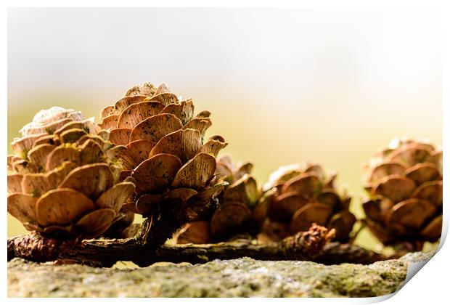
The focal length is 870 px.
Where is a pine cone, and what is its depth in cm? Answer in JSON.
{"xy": [165, 154], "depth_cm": 16.8}
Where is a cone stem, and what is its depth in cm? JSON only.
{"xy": [205, 253], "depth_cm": 19.3}
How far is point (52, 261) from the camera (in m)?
0.173
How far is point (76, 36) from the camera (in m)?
0.192
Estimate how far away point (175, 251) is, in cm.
18.9
